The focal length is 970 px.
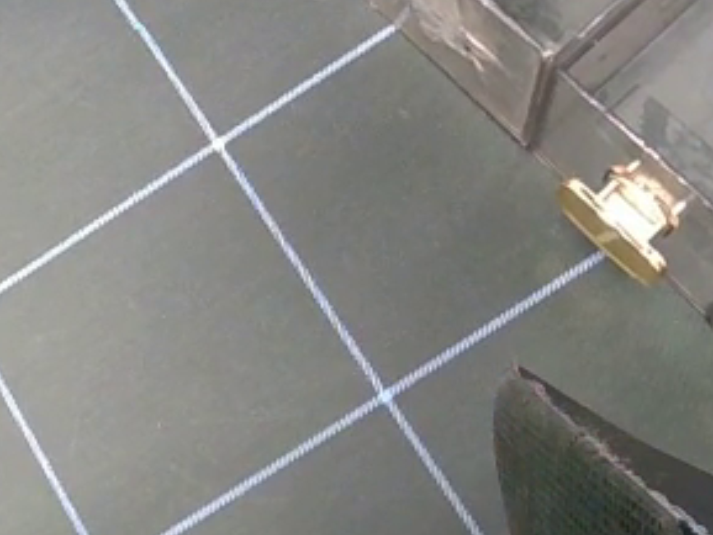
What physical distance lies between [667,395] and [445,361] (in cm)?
6.8

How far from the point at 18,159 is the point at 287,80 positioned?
3.97 inches

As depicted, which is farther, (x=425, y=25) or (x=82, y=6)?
(x=82, y=6)

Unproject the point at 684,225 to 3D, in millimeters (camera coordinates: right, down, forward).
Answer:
(89, -11, 274)

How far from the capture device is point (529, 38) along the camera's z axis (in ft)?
0.860

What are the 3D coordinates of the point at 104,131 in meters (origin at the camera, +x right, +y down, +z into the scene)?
(-0.090, -0.048, 0.338)

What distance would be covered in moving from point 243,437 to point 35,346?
0.079 metres

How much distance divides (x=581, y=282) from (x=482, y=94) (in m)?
0.068

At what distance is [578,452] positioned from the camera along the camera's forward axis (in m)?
0.115

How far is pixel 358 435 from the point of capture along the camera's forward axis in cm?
31.2

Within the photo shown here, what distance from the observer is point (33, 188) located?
33.6cm

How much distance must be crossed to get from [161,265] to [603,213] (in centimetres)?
14.5

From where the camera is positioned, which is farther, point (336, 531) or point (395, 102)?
point (395, 102)

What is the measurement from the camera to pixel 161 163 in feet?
1.097

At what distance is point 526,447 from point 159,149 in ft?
0.757

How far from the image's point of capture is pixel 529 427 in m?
0.135

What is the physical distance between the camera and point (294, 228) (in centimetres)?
32.7

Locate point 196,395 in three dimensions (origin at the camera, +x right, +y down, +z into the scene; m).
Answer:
(-0.054, 0.043, 0.318)

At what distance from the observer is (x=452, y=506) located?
306 mm

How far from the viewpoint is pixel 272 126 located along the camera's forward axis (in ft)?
1.097
